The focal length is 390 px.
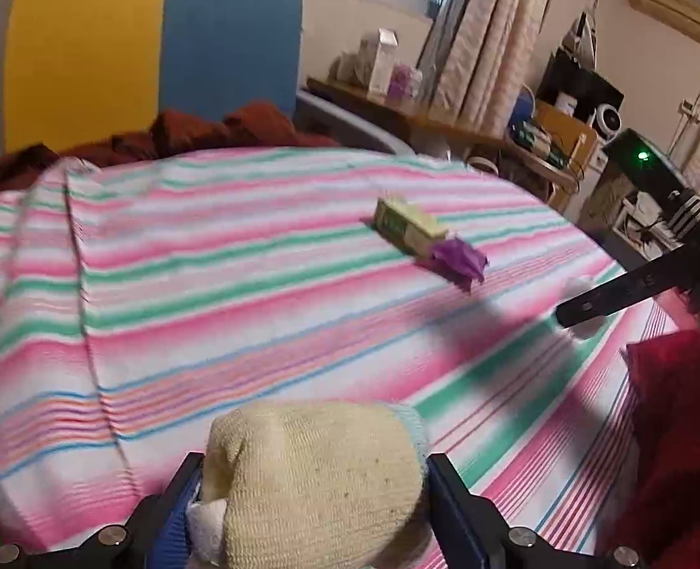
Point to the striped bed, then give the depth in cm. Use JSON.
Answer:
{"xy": [262, 268], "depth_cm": 28.0}

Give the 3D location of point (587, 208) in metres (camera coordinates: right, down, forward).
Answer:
(1.648, -0.597, 2.295)

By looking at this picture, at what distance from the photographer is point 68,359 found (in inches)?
6.36

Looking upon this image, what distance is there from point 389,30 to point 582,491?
52.22 inches

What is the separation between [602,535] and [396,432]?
0.185 meters

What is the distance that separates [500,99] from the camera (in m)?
1.454

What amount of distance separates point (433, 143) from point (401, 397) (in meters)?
1.062

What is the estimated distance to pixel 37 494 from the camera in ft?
0.336

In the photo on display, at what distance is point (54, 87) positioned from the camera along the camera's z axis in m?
0.586

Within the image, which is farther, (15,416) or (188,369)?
(188,369)

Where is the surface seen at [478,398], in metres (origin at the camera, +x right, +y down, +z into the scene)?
(0.084, 0.070, 0.230)

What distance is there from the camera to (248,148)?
19.50 inches

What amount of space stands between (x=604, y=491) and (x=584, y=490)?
0.071 feet

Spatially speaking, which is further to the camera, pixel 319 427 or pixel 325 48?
pixel 325 48

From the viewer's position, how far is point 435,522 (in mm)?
93

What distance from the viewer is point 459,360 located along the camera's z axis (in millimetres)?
256

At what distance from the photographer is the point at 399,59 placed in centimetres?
141.2

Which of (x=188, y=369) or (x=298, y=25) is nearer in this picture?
(x=188, y=369)
